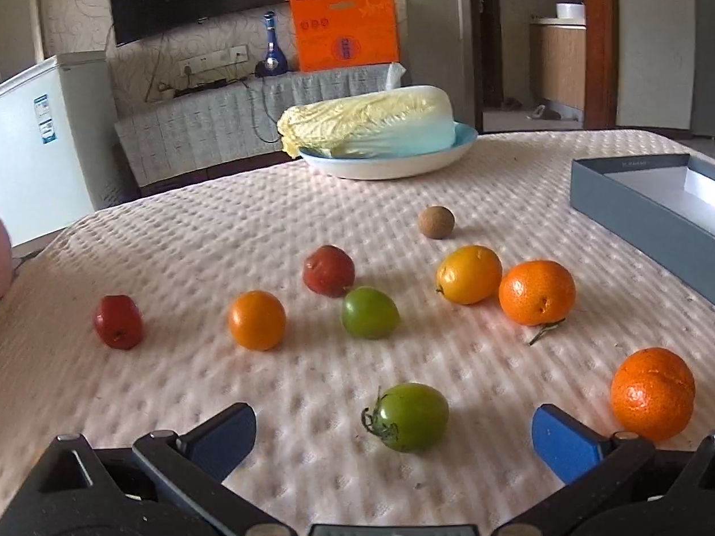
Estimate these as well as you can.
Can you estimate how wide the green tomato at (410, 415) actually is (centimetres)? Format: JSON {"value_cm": 2.8}
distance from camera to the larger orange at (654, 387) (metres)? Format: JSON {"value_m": 0.139}
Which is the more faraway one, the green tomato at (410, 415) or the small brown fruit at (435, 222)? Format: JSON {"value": "small brown fruit"}
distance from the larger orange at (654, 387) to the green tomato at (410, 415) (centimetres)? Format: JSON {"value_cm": 9.4}
